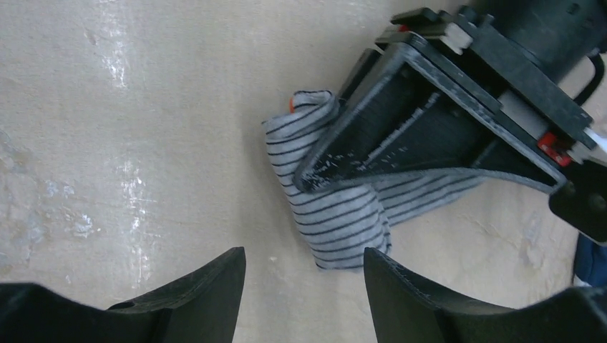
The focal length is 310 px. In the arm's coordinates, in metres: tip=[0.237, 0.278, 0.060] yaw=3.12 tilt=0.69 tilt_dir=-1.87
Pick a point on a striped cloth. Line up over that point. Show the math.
Striped cloth: pixel (346, 217)
Spot straight below the gripper: (286, 226)
Gap right in the image ≈ 0.026 m
Gap up in the image ≈ 0.013 m
Image right, in the arm's axes = (cos(yaw), sin(yaw)) = (cos(3.12), sin(3.12)) = (-1.000, 0.022)
Image up, in the arm's axes = (-sin(yaw), cos(yaw)) = (-0.022, -1.000)
Move = gap right × image right + gap up × image up = 0.026 × (-1.000, 0.022) + 0.013 × (-0.022, -1.000) = (-0.026, -0.012) m
Target = tip + move = (0.237, 0.278) + (-0.026, -0.012) = (0.211, 0.266) m
Distance to move = √((-0.026)² + (-0.012)²) = 0.029 m
Already lined up (within 0.02 m)? 0.029 ≥ 0.02, so no
